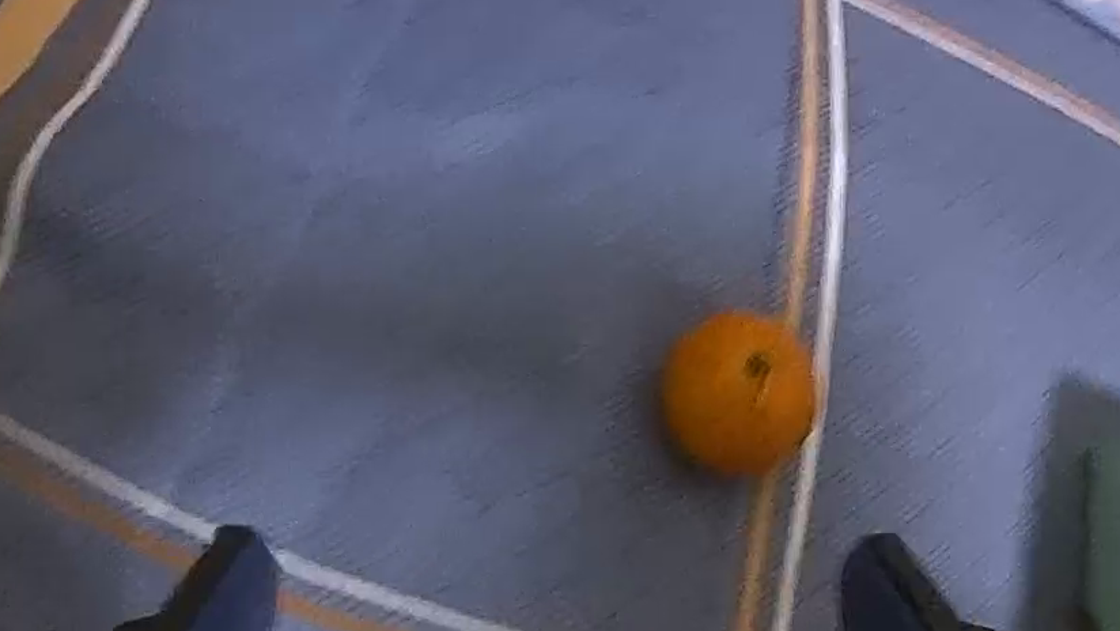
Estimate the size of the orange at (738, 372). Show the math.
Physical size ≈ 3.7 cm
Endpoints: (738, 310), (738, 478)
Size in the image = 478 - 310 = 168 px
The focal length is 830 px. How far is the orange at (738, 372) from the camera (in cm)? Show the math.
Distance = focal length * physical size / size in the image = 830 * 3.7 / 168 = 18.3 cm
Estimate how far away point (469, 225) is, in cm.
19.8
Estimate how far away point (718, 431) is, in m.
0.173
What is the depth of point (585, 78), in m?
0.223
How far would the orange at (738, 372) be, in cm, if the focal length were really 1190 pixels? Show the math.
Distance = focal length * physical size / size in the image = 1190 * 3.7 / 168 = 26.2 cm
